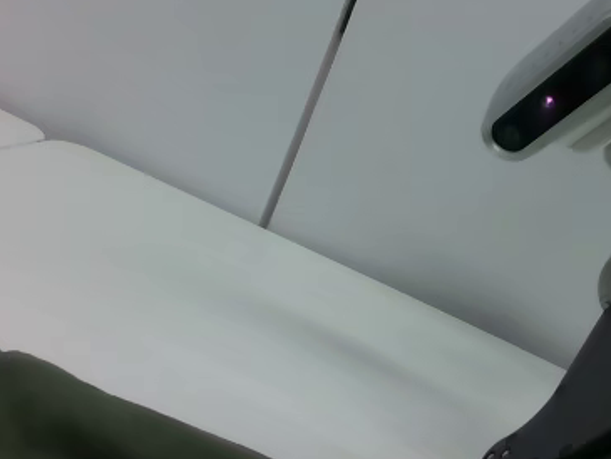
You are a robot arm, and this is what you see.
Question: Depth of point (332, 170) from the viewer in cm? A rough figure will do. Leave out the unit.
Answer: 77

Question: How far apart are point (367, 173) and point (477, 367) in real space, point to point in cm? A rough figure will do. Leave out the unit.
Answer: 17

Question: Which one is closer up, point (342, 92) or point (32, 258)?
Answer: point (32, 258)

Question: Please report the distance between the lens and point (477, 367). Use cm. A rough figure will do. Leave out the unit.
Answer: 68

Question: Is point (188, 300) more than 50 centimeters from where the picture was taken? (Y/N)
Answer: Y.

